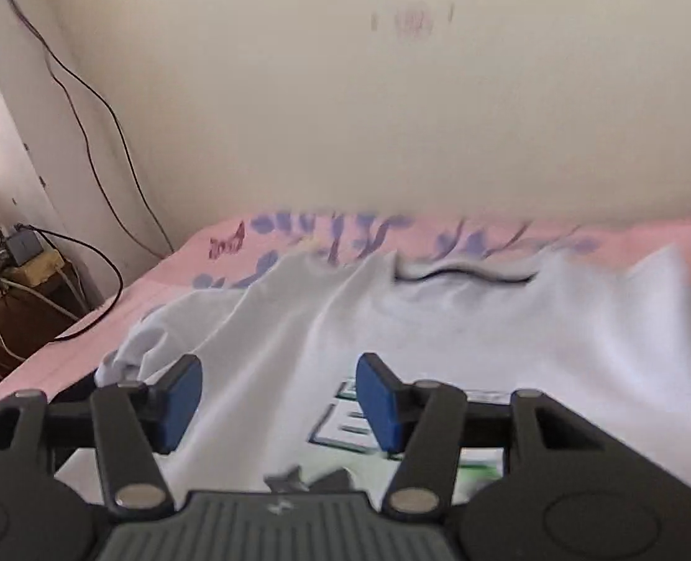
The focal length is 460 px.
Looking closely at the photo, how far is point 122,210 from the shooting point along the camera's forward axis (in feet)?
2.53

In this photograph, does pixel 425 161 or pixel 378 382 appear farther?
pixel 425 161

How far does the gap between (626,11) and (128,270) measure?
85.0 cm

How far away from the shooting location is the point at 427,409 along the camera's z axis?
0.291ft

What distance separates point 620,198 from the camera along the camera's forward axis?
1.248ft

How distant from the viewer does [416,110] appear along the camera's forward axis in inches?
18.05

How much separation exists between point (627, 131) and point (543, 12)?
12.5cm

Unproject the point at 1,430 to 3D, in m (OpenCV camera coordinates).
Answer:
(-0.065, 0.030, 0.068)

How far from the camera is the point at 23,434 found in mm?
64

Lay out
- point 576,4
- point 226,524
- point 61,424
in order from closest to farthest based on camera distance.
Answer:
point 226,524 < point 61,424 < point 576,4

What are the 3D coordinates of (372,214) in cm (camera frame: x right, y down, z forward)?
(3.4, -8.1, 57.1)

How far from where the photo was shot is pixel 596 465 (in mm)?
63

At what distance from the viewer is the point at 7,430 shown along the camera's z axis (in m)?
0.07

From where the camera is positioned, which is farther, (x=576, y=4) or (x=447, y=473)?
(x=576, y=4)

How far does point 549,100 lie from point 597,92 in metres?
0.05

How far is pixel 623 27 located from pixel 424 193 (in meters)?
0.29

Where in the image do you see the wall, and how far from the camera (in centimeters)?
[350, 73], 47.0 centimeters

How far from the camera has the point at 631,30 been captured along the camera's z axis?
286 millimetres
